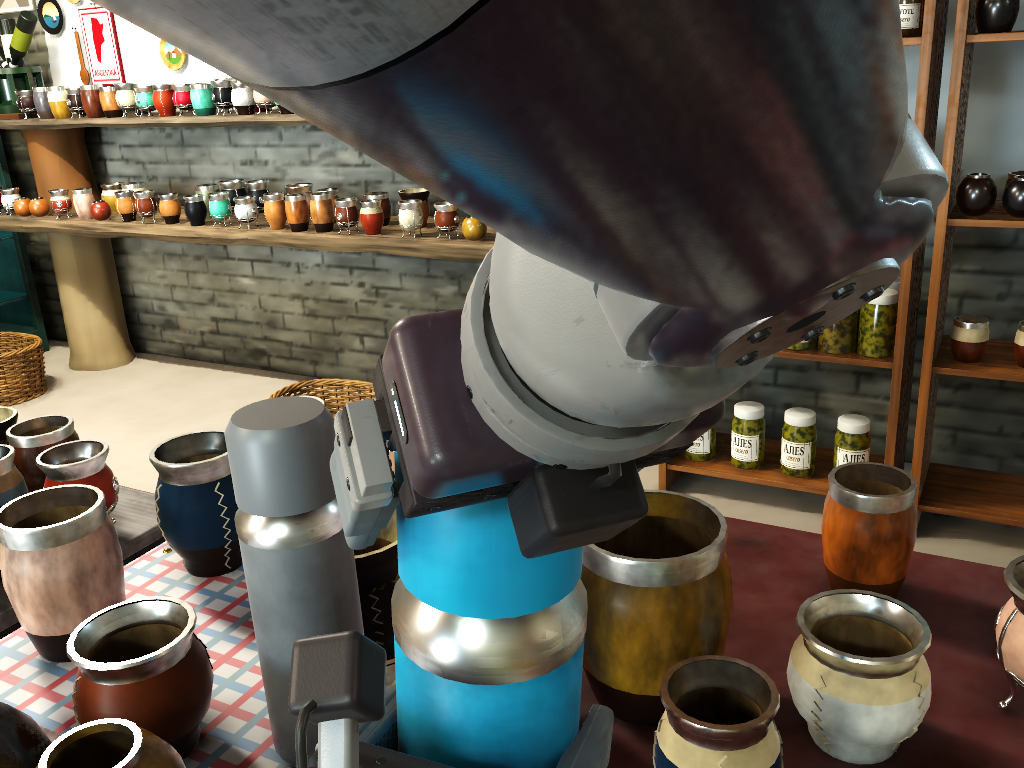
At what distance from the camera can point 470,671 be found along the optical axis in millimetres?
357

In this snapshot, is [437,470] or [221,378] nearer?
[437,470]

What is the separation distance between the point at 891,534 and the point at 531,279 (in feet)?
2.672

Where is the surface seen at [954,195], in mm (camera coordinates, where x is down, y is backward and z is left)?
(-487, -2439, -1143)

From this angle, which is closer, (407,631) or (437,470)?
(437,470)

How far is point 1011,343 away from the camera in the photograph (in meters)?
2.593

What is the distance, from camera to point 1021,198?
2.247 m

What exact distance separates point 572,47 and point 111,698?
0.805m

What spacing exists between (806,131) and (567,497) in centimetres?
17.7

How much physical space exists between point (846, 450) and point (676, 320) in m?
2.686

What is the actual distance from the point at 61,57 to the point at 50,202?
2.225 ft

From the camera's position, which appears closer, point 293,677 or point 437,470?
point 437,470

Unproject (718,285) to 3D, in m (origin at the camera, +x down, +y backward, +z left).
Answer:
(-0.014, -0.136, -0.030)

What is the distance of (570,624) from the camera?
1.219 ft

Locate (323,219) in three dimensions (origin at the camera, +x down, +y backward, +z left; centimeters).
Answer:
(-58.7, -336.7, 67.2)

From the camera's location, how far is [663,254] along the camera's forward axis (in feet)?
0.386

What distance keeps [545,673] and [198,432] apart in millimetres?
843

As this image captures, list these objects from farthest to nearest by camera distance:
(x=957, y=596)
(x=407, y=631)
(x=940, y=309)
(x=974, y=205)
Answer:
(x=940, y=309)
(x=974, y=205)
(x=957, y=596)
(x=407, y=631)

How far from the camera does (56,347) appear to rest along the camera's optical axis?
4869 mm

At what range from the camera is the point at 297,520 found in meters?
0.717

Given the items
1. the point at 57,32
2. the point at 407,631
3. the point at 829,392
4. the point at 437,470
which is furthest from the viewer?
the point at 57,32

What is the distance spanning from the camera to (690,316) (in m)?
0.159

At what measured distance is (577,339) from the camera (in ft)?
0.686
